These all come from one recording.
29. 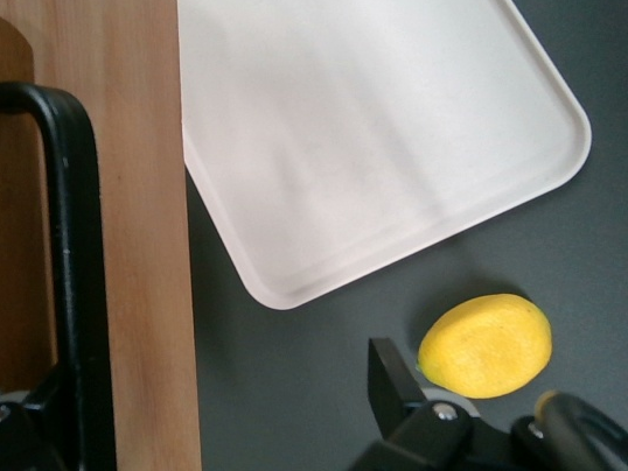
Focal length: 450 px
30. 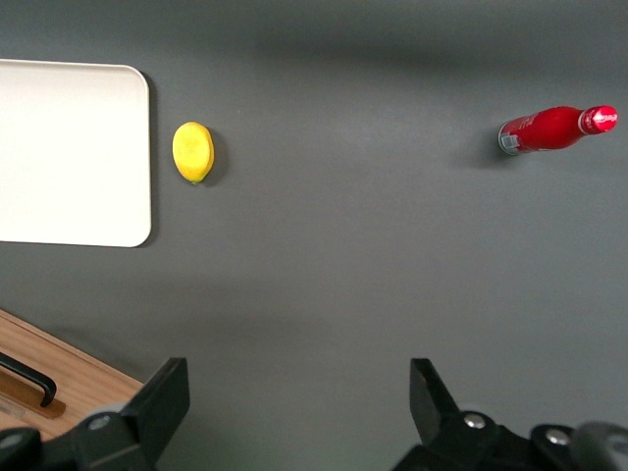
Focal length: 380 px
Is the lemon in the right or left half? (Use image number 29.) Right.
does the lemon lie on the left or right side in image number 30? Left.
